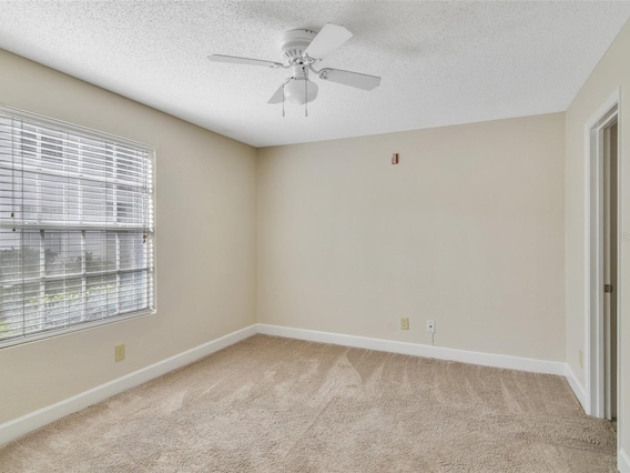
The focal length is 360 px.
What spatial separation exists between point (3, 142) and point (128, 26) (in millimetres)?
1075

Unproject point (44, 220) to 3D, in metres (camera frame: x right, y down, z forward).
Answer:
(-1.76, -0.10, 2.31)

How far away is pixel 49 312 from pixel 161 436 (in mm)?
1100

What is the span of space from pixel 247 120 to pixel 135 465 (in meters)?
2.77

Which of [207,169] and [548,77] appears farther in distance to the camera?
[207,169]

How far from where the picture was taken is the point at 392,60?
2222 mm

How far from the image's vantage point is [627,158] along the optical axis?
1.82 metres

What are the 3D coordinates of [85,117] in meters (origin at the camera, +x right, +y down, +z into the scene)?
(-1.64, -0.85, 2.54)

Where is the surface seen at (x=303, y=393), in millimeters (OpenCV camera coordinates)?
(-94, 1246, 2856)

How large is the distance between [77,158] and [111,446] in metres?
1.91

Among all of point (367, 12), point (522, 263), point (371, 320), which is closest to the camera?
point (367, 12)

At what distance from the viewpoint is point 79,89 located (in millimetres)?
2496

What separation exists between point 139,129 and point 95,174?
0.56 m

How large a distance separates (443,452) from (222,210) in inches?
117

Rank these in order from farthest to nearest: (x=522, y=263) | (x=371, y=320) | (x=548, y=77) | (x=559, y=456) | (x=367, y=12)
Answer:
1. (x=371, y=320)
2. (x=522, y=263)
3. (x=548, y=77)
4. (x=559, y=456)
5. (x=367, y=12)

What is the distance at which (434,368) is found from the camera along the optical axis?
339cm

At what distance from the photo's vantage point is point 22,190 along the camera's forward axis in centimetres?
219

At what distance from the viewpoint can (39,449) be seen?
81.4 inches

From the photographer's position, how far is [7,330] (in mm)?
2126

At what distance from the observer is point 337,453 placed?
2088mm

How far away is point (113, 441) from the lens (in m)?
2.17

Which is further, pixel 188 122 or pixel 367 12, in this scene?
pixel 188 122

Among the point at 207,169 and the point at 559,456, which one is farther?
the point at 207,169
